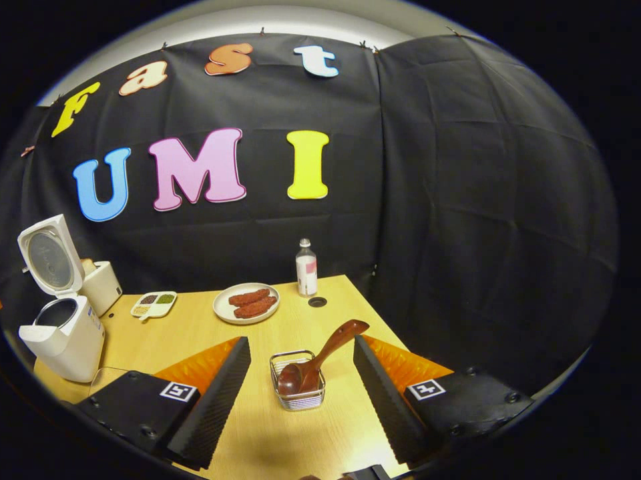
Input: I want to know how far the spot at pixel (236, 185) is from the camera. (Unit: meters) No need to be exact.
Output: 0.72 m
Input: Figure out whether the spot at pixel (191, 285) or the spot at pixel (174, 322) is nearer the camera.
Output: the spot at pixel (174, 322)
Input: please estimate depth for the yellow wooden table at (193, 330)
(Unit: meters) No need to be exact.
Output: 0.46 m
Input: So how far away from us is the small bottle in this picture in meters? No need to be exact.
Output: 0.63 m
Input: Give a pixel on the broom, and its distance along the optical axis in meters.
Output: I can't spot any broom.
